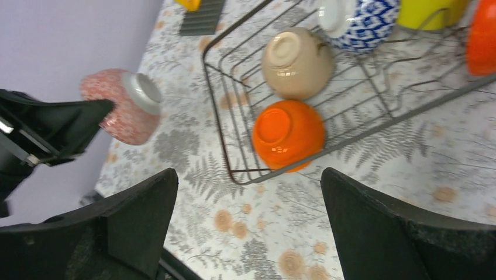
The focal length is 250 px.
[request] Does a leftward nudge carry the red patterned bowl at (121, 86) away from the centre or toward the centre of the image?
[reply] away from the centre
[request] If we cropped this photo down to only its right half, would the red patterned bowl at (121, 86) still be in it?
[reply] no
